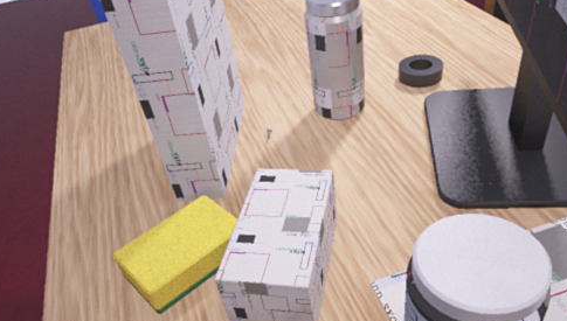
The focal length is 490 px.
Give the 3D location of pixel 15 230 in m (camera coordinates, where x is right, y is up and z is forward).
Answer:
(-1.011, -0.268, 1.844)

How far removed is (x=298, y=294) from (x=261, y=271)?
1.36 inches

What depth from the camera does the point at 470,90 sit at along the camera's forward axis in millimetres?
643

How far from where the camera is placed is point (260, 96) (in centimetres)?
72.9

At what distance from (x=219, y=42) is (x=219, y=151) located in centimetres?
13.5

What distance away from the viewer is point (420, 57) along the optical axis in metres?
0.71

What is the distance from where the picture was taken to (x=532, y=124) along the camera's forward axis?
1.680ft

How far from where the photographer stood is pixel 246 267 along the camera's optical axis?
1.252 feet

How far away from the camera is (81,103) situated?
788mm

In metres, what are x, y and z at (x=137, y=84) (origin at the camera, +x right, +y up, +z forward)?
(-0.138, 0.070, 0.473)

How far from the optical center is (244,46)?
0.87 metres

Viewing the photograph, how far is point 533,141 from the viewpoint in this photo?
0.53m

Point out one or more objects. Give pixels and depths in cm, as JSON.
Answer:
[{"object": "sponge", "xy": [177, 253], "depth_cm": 45.1}, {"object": "jar", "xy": [336, 50], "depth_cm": 58.6}]
